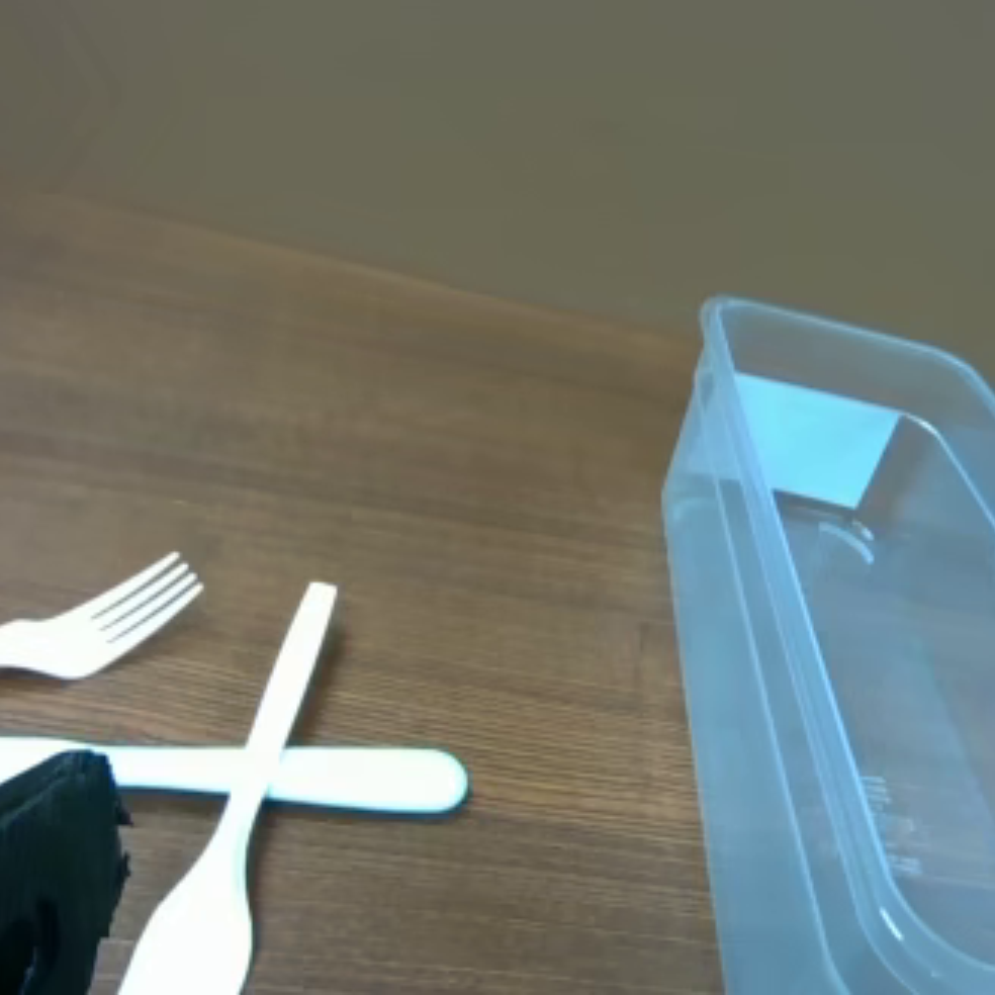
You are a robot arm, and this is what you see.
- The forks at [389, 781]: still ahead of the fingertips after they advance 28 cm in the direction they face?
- No.
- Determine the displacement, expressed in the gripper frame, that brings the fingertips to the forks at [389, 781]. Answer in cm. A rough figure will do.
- Left: 6 cm, then down: 14 cm, then forward: 15 cm.
